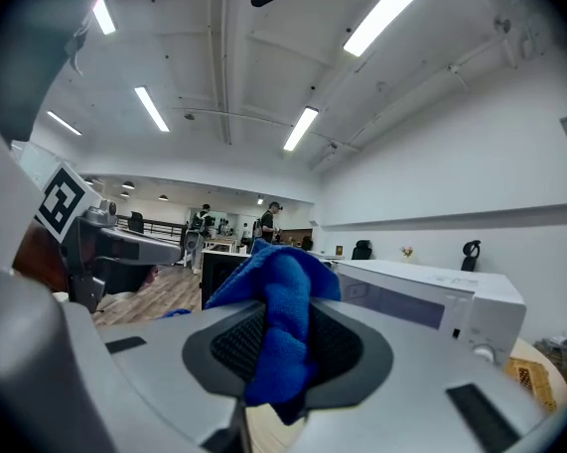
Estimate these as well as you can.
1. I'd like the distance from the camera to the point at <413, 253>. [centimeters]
163 cm
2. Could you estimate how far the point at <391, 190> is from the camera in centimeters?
200 cm
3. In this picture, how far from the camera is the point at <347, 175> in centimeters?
315 cm
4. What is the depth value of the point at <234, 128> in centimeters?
307 cm
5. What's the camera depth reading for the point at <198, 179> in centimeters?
350 cm
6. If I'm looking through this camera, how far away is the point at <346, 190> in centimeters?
315 cm
